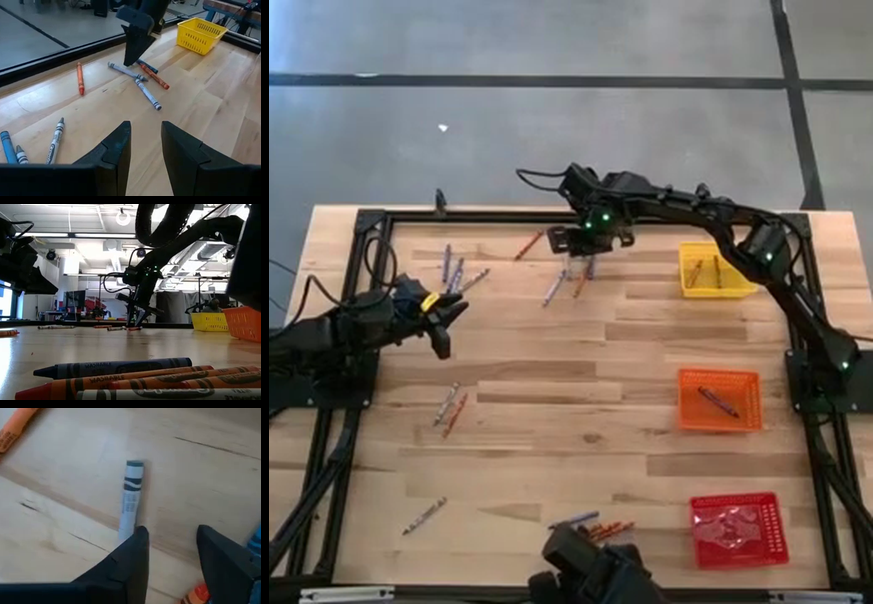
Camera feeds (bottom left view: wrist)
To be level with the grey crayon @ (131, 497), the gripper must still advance 1.0 centimeters.
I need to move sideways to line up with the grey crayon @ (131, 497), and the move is 2.3 centimeters to the left.
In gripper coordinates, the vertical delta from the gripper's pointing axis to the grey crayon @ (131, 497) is 1.6 centimeters up.
